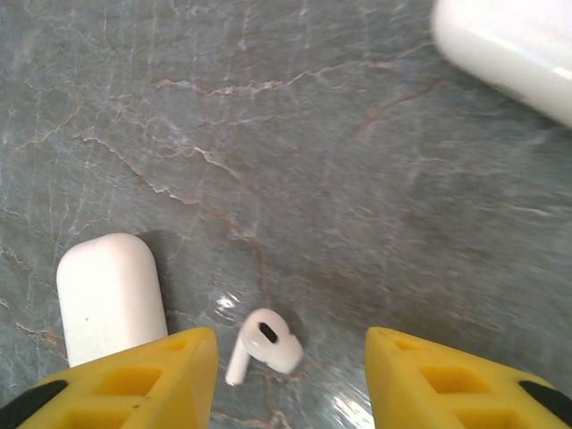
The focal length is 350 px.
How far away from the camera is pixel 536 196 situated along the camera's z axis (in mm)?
93

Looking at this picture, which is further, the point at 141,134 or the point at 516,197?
the point at 141,134

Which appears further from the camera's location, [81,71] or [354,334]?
[81,71]

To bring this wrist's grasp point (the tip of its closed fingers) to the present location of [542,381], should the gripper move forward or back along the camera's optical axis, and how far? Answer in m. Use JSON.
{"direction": "back", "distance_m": 0.029}

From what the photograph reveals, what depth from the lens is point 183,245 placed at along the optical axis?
5.44 inches

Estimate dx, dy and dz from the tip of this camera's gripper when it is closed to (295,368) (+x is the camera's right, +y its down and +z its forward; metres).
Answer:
(0.002, 0.019, 0.027)

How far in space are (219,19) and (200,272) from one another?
0.10 metres

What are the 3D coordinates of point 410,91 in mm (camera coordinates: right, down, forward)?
(36, -36, 105)

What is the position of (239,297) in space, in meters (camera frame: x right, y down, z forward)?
(-0.019, 0.032, 0.129)

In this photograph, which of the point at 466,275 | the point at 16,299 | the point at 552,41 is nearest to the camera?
the point at 552,41

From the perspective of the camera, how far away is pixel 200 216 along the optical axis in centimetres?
13.5

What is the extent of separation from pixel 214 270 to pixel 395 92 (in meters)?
0.09

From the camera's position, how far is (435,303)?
4.04 inches

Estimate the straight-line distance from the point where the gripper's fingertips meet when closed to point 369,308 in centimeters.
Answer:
3.0

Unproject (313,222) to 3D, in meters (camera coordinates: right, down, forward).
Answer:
(0.008, 0.004, 0.117)

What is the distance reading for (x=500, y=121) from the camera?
0.10 m

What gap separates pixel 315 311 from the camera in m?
0.12

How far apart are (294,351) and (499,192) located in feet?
0.26

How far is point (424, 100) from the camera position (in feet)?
0.34

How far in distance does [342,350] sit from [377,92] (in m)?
0.08

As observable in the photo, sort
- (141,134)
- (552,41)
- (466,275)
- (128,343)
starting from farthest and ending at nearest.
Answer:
1. (141,134)
2. (128,343)
3. (466,275)
4. (552,41)

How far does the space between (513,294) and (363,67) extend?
0.08 metres

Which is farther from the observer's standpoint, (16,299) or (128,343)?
(16,299)

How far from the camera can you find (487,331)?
97mm

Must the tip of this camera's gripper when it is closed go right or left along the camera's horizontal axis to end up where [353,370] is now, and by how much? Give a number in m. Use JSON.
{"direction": "right", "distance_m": 0.020}

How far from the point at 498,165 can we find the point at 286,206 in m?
0.07

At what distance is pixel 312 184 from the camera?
0.12m
